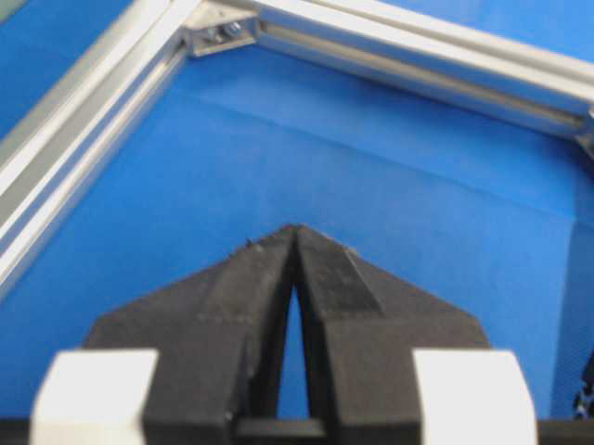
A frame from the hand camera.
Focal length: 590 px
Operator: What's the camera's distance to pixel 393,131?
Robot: 291 mm
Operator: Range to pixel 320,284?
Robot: 97 mm
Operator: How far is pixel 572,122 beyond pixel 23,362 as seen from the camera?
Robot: 69 mm
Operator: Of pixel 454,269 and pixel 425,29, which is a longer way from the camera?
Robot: pixel 425,29
